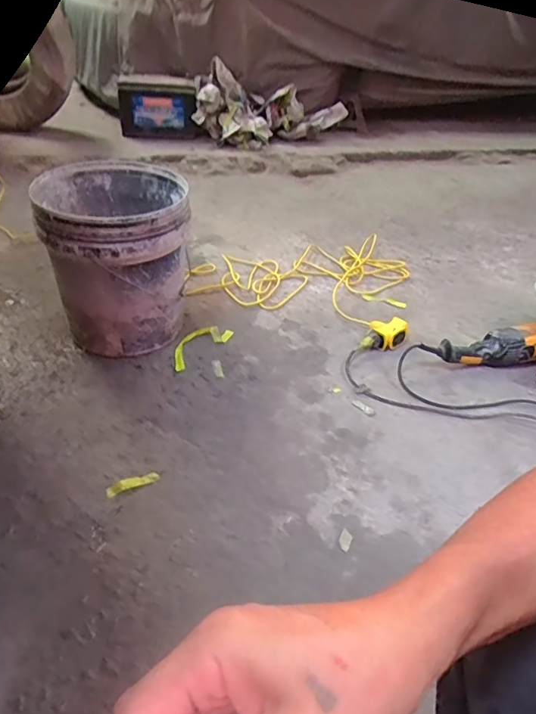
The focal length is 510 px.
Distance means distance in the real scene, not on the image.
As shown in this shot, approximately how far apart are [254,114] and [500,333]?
54.98 inches

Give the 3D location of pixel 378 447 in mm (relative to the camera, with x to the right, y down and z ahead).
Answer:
(203, 166, 936)

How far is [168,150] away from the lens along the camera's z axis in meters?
1.952

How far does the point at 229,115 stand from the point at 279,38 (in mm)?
313

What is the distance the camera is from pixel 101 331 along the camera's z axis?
1.034 metres

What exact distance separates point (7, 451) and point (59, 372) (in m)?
0.214

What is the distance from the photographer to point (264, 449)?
36.34 inches

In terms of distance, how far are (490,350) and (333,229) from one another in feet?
2.314

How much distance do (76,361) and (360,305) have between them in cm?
70.6

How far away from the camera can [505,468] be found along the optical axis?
2.983 ft

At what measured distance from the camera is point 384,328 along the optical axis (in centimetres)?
115.6

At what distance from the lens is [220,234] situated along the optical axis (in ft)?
5.106

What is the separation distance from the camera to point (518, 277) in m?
1.551

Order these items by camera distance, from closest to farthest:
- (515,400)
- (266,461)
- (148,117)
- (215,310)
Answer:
(266,461) → (515,400) → (215,310) → (148,117)

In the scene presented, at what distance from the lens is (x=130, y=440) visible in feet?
3.017

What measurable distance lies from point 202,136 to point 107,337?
4.088ft

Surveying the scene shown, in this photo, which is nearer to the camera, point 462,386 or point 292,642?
point 292,642

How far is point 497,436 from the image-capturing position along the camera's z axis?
38.25 inches

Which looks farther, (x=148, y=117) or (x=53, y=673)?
(x=148, y=117)

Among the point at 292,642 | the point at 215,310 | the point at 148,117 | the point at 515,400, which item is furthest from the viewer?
the point at 148,117

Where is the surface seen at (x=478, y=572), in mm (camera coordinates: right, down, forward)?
(100, 103, 242)

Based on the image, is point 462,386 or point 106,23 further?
point 106,23

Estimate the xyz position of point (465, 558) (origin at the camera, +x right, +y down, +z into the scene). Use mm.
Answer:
(97, 99, 249)
